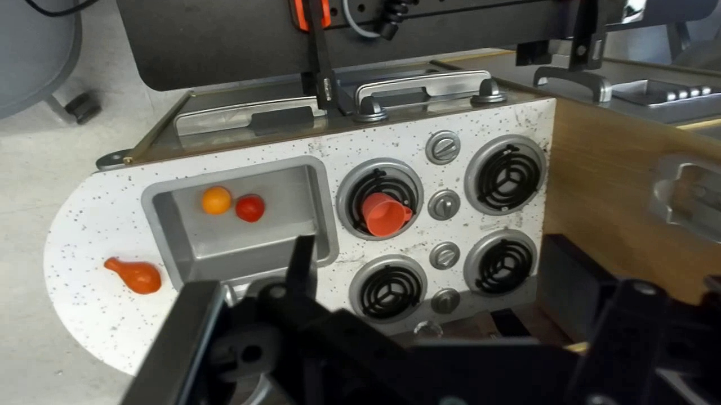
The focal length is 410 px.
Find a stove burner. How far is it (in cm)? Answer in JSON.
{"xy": [391, 287], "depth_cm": 65.5}
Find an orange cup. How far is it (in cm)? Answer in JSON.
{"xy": [386, 214], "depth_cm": 56.5}
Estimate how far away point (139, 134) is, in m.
1.005
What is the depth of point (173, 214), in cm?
60.5
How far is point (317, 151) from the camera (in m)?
0.578
